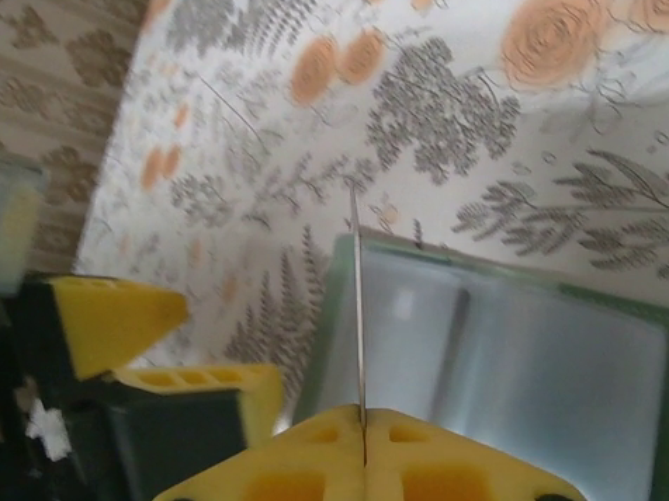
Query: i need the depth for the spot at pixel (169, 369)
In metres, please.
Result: 0.179 metres
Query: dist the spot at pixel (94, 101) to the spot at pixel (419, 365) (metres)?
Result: 0.579 metres
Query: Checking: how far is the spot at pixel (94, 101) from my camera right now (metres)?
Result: 0.632 metres
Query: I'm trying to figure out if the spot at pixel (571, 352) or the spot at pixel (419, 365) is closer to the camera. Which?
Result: the spot at pixel (571, 352)
